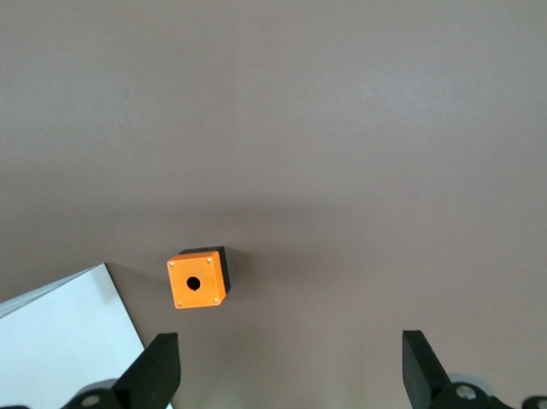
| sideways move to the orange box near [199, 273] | left: 0.16m |
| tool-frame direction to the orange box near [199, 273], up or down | down |
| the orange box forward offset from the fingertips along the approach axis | 0.40m |
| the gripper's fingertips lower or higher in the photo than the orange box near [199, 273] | lower |
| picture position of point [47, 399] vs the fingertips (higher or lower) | lower |
